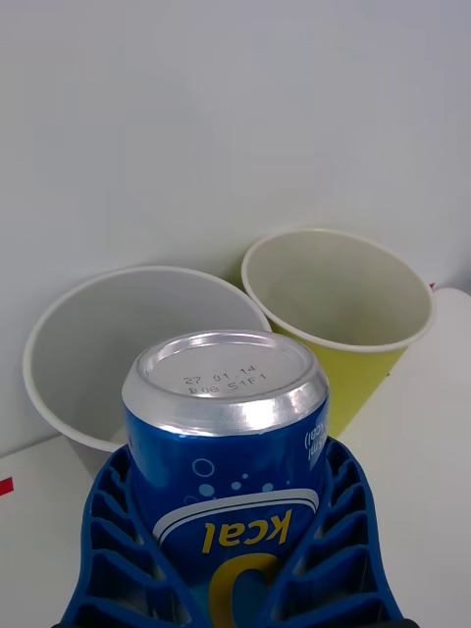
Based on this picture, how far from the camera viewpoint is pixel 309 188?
0.457m

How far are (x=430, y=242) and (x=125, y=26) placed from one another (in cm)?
58.5

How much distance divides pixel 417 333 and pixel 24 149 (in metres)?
0.363

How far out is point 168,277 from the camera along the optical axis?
0.395 m

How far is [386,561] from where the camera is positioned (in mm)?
419

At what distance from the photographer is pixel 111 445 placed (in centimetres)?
25.3

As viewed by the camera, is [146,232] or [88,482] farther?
[88,482]

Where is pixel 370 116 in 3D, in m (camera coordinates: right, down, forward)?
(0.156, -0.228, 0.437)

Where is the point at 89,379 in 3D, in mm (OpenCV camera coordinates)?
(-154, 67, 410)

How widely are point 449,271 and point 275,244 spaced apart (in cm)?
48.1

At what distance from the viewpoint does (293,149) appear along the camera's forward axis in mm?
411

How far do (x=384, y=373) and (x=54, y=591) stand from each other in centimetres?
39.3

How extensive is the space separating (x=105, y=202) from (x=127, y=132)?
62 mm

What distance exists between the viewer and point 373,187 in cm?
51.0

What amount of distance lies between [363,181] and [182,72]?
0.928 feet

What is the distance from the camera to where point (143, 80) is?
292mm

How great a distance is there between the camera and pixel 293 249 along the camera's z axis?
0.494m

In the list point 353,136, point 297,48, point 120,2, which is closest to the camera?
point 120,2

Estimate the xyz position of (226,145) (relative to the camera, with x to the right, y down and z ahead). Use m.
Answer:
(-0.008, -0.161, 0.364)

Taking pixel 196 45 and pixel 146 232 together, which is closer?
pixel 196 45

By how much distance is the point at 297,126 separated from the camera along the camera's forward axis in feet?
1.298

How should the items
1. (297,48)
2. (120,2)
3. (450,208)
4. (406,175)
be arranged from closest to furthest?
(120,2) → (297,48) → (406,175) → (450,208)

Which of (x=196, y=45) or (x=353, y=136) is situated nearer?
(x=196, y=45)
